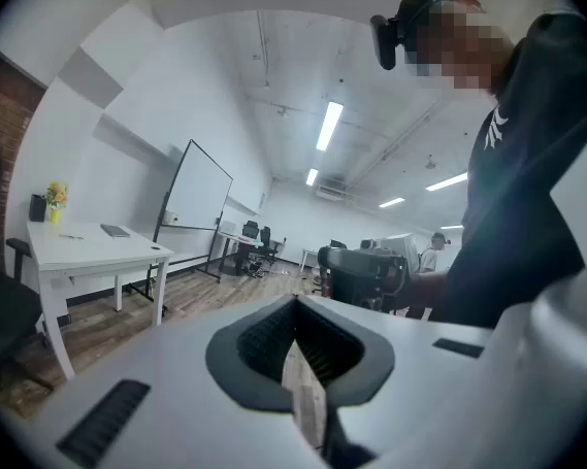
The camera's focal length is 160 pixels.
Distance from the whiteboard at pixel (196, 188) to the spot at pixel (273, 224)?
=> 3.292 metres
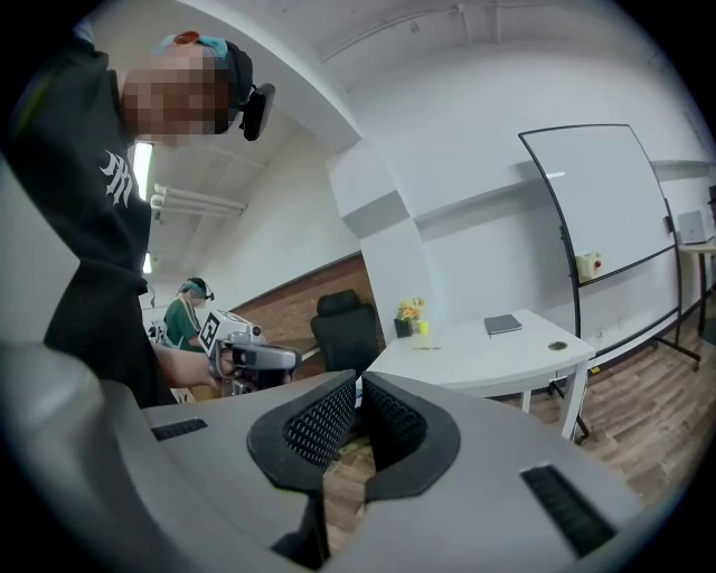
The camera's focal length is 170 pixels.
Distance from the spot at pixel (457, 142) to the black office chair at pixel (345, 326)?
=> 1.251 metres
